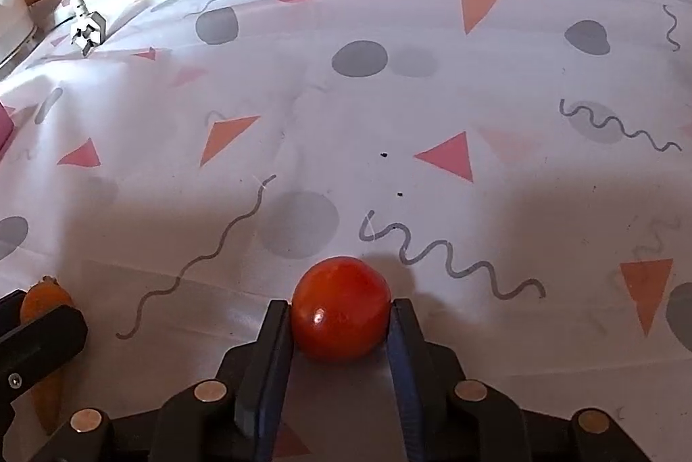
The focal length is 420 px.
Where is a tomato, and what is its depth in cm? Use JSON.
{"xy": [341, 307], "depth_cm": 10.7}
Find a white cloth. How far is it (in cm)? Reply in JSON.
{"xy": [484, 81], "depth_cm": 19.7}
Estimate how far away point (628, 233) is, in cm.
12.9
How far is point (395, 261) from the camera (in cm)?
13.7
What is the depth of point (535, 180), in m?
0.15
